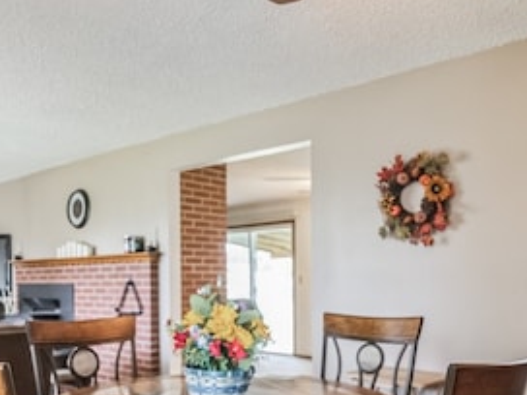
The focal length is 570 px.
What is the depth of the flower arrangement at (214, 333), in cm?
173.2
